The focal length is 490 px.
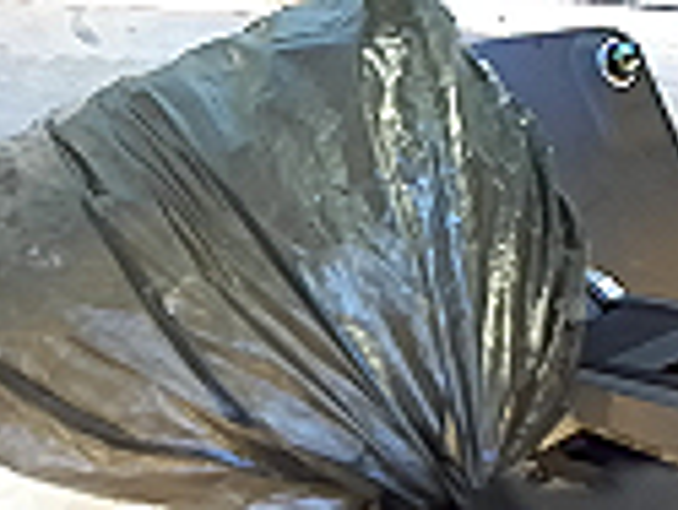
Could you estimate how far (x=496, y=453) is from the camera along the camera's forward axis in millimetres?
129

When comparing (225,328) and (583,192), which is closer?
(225,328)

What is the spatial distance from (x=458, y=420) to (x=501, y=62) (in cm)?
49.4

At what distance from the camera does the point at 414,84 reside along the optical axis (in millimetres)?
153

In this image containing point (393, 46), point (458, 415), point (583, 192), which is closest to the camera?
point (458, 415)

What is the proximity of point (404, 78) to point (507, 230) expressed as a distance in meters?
0.057

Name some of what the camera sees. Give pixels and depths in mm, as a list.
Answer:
- shiny black plastic trash bag [279,273]: 140 mm

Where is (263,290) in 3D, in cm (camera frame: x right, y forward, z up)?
(-2.2, 14.0, -1.0)

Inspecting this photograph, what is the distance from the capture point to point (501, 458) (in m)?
0.130

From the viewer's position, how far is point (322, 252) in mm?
138

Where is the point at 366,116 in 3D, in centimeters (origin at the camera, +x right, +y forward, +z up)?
(0.8, 14.8, 4.2)

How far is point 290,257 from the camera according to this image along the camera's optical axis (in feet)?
0.459

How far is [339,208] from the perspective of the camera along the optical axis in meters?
0.141

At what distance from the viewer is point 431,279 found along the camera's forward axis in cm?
13.3

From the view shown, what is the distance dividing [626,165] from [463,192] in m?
0.498

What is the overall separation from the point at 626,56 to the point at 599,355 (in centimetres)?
43.8

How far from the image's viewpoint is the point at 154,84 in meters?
0.182

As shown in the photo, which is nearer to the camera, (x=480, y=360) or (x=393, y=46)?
(x=480, y=360)
